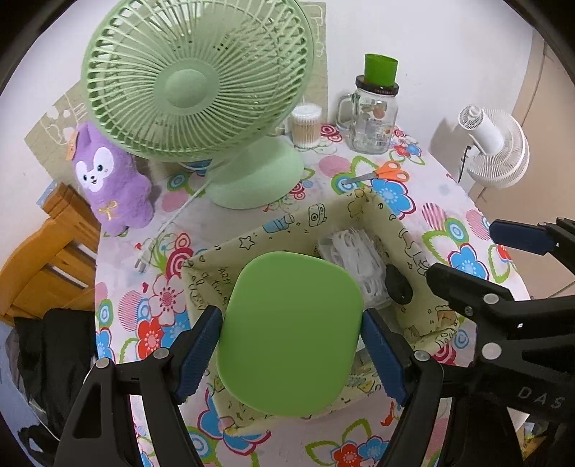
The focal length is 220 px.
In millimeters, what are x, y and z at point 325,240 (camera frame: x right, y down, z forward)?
(35, -10, 216)

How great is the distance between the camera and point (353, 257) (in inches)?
7.82

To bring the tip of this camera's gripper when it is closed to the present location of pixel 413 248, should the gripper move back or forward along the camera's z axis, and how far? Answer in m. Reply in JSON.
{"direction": "forward", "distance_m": 0.036}

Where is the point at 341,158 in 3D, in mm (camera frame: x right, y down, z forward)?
(93, -164, 361)

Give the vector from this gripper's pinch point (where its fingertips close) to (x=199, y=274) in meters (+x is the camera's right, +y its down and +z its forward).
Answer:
(-0.081, -0.013, 0.056)

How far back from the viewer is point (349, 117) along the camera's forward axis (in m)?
0.33

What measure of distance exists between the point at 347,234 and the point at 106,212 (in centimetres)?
37.2

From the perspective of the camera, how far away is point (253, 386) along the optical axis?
0.320ft

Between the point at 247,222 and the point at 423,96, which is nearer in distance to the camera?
the point at 247,222

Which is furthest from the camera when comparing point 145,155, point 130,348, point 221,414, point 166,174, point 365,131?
point 166,174

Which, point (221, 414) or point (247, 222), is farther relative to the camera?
point (247, 222)

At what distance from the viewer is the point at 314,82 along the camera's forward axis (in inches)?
13.21

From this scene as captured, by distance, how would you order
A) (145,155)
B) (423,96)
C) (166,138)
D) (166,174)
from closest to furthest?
(166,138) < (145,155) < (166,174) < (423,96)

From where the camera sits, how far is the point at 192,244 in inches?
11.95

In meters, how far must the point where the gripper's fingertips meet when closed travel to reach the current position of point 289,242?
0.09

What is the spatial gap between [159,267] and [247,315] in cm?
24.9

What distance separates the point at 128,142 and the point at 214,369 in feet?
0.75

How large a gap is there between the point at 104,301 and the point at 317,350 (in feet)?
1.21

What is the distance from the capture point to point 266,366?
10.1 cm

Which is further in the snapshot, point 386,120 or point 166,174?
point 166,174

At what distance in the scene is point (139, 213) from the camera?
0.31m

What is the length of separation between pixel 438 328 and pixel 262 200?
0.912 ft

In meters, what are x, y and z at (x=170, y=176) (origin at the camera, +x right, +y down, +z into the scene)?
(-0.244, -0.152, 0.386)

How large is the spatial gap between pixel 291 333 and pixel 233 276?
4.78 inches

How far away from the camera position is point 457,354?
0.638 feet

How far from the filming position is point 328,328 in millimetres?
107

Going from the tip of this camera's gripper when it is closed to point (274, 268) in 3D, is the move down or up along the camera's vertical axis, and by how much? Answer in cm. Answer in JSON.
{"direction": "up", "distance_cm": 2.5}
